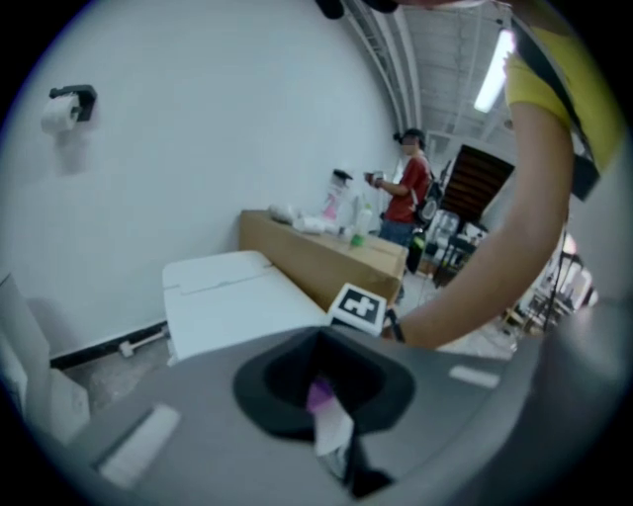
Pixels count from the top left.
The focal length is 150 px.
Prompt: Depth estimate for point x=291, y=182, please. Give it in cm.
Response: Maybe 94.3 centimeters.

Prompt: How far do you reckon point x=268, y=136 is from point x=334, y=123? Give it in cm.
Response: Looks like 69.8 centimeters.

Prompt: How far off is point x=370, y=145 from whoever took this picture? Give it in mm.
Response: Maybe 1685 millimeters.

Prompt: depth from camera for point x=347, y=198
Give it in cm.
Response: About 170.5 centimeters.

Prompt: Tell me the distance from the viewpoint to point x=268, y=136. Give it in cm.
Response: Its depth is about 67.0 centimeters.

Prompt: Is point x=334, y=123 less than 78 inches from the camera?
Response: yes

